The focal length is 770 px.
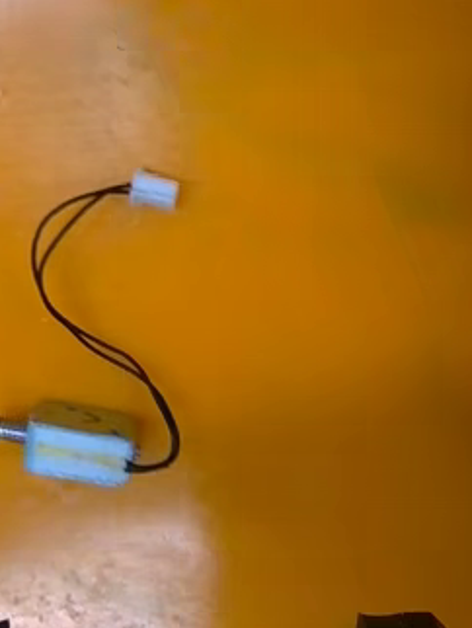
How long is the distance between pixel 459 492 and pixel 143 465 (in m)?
0.067

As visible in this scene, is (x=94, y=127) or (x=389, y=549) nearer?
(x=94, y=127)

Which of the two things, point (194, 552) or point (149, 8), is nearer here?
point (149, 8)

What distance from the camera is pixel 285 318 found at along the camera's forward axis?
0.496 feet

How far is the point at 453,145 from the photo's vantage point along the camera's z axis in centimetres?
14.1

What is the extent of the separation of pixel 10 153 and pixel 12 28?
0.022 m

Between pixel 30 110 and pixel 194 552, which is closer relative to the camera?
pixel 30 110

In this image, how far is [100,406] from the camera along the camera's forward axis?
0.512 feet

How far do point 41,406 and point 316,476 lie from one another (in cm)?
5.9

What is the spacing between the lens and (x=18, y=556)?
6.58 inches

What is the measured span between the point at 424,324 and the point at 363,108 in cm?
4.4

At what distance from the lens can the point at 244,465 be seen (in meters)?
0.161

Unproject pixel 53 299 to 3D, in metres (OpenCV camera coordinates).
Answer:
(-0.036, -0.003, 0.148)

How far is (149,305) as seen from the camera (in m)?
0.149

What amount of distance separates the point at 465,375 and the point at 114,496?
77mm

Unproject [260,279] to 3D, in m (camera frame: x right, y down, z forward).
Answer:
(0.005, -0.007, 0.148)

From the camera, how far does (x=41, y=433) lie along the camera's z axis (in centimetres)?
14.6

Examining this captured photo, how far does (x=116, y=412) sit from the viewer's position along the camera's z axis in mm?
156

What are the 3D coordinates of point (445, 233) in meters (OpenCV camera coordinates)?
(0.039, -0.015, 0.147)

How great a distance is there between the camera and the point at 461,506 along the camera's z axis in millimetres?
167

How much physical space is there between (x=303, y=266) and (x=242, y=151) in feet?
0.082
